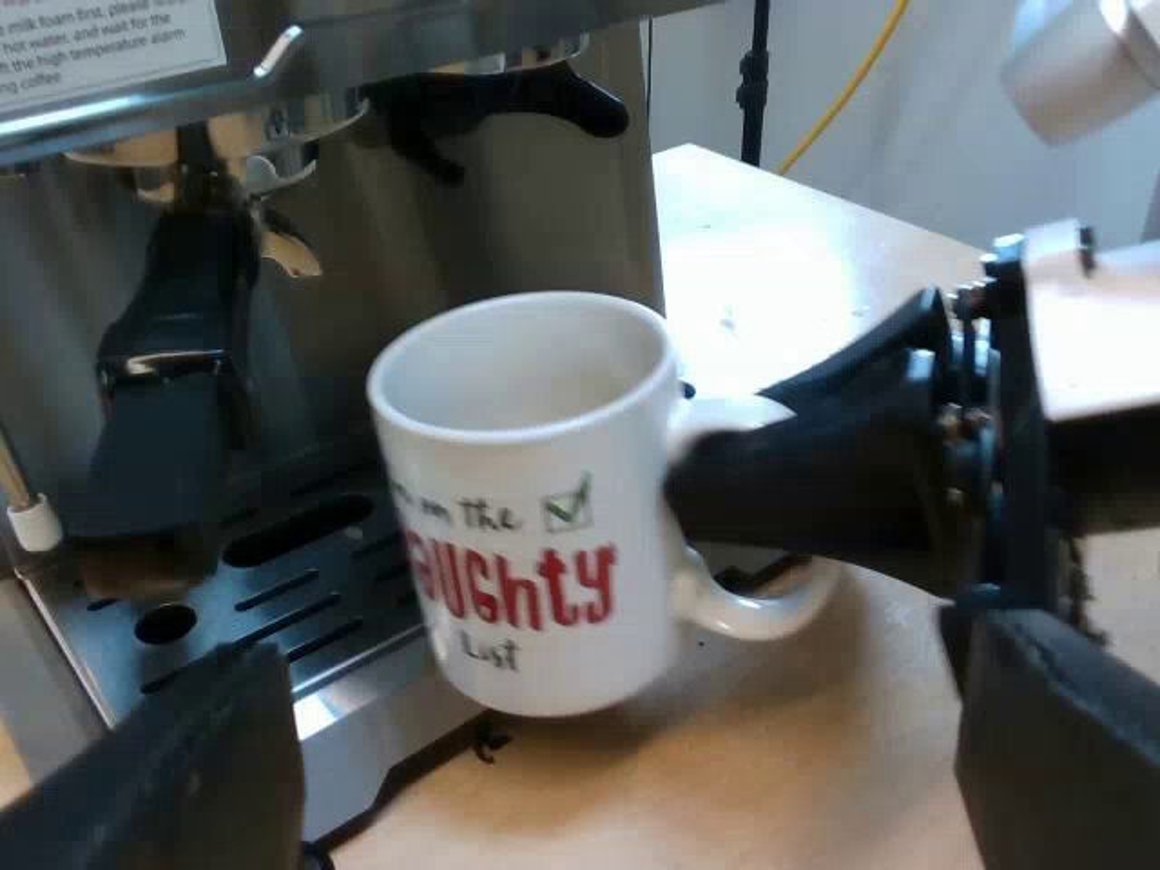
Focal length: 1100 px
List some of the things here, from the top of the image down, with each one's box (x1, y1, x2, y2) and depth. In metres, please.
1. silver espresso machine: [0, 0, 700, 839], 0.271 m
2. black stand pole: [736, 0, 770, 167], 1.260 m
3. black portafilter: [366, 62, 631, 187], 0.354 m
4. black portafilter: [69, 208, 257, 596], 0.211 m
5. black portafilter: [665, 290, 968, 596], 0.243 m

